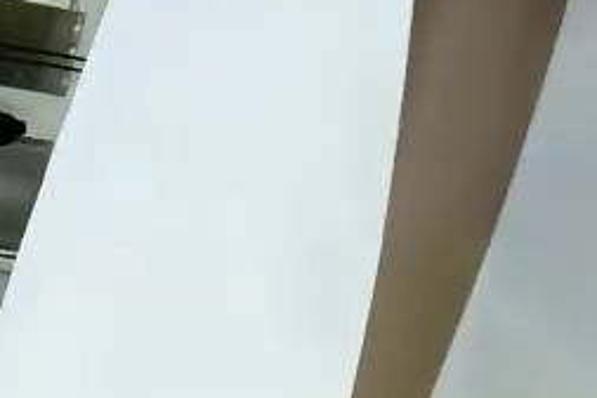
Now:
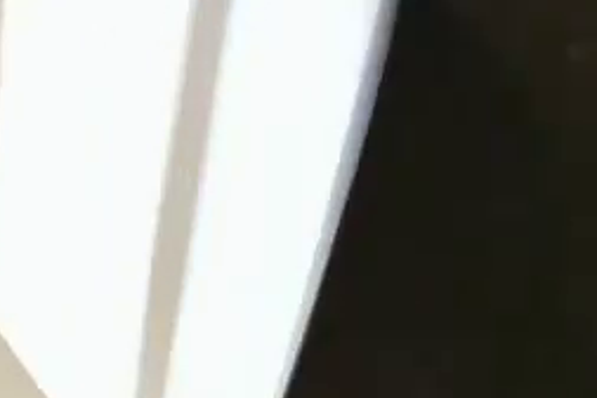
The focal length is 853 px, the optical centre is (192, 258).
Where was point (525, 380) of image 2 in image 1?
out of view
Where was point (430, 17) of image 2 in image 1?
out of view
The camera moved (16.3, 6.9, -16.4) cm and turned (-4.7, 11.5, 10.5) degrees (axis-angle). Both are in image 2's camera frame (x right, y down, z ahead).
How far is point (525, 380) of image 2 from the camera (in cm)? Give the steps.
Same point in image 1: out of view, so can't triangulate
Estimated depth ≈ 19.4 cm
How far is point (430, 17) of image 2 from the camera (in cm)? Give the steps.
Same point in image 1: out of view, so can't triangulate
Estimated depth ≈ 21.0 cm
